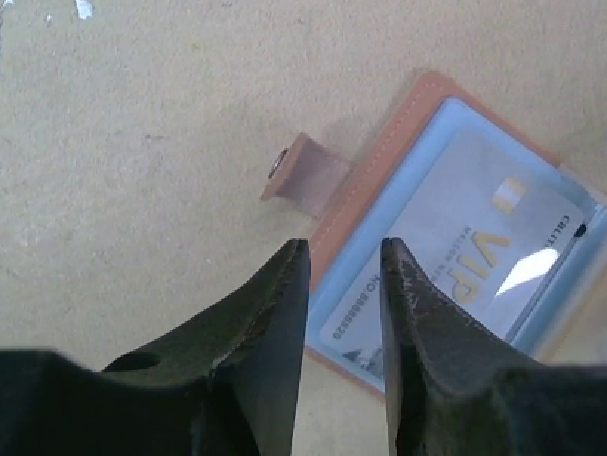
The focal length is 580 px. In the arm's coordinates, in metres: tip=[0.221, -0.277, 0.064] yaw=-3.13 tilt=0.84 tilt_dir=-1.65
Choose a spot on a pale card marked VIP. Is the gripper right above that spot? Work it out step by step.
Pale card marked VIP: at (465, 258)
Going straight down, the gripper lands at: (334, 228)
Offset right in the picture ≈ 0.043 m
Offset up in the picture ≈ -0.009 m
Picture right, in the arm's axes = (cos(yaw), sin(yaw)) = (cos(-3.13), sin(-3.13)) = (-1.000, -0.012)
Picture up, in the arm's axes = (-sin(yaw), cos(yaw)) = (0.012, -1.000)
Move = offset right · picture right + offset up · picture up = 0.043 · (-1.000, -0.012) + (-0.009) · (0.012, -1.000) = (-0.043, 0.008) m
Target = tip + move = (0.221, -0.277) + (-0.043, 0.008) = (0.178, -0.269) m
Length of the move = √((-0.043)² + 0.008²) = 0.044 m
Lined up (within 0.02 m)? 0.044 ≥ 0.02, so no
